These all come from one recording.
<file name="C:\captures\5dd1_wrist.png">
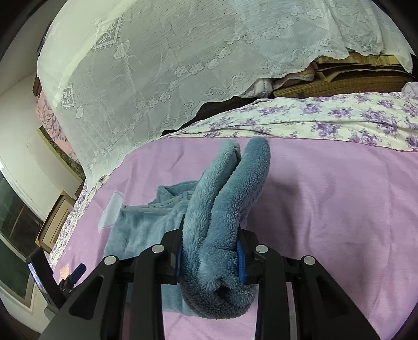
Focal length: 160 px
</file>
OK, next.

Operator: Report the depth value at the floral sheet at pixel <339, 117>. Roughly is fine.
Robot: 23 centimetres
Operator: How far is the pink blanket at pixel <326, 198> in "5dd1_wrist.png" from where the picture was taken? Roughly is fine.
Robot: 18 centimetres
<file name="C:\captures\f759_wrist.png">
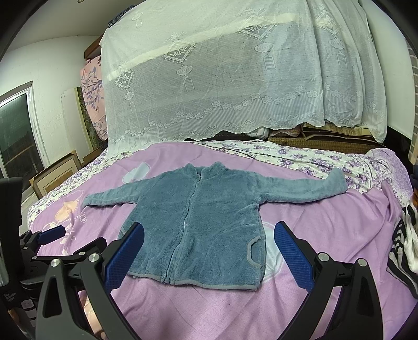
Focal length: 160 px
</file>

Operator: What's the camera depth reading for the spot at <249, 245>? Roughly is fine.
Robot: 29 centimetres
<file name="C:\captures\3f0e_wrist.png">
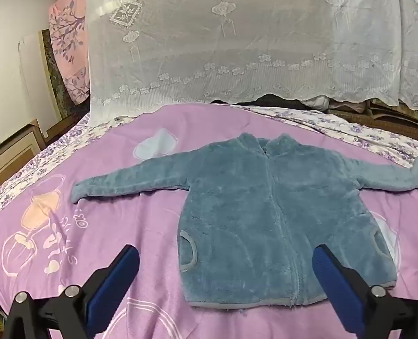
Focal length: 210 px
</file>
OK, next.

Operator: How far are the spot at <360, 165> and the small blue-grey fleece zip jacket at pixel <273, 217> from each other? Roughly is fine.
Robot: 31 centimetres
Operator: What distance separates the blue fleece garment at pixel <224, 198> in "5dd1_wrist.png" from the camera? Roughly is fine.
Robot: 11 centimetres
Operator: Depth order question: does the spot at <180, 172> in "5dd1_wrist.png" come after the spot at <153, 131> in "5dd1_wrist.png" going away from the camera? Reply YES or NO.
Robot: NO
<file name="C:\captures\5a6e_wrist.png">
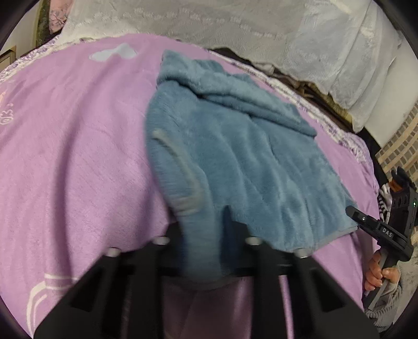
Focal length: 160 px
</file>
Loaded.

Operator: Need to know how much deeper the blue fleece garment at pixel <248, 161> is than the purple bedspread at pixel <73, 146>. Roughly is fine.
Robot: 6 centimetres
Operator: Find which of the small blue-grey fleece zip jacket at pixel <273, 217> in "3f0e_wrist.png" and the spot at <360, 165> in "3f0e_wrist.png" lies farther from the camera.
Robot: the spot at <360, 165> in "3f0e_wrist.png"
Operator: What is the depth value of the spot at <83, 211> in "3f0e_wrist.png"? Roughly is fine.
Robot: 40 centimetres
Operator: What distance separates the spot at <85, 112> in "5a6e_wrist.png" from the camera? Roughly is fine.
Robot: 13 centimetres
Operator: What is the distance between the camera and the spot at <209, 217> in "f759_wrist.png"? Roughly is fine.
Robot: 39 centimetres
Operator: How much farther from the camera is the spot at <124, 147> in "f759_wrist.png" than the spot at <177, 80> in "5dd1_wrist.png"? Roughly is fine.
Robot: 53 centimetres
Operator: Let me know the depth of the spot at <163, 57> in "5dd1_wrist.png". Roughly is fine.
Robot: 43 centimetres
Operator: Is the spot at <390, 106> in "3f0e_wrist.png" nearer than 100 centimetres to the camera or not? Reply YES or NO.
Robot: YES
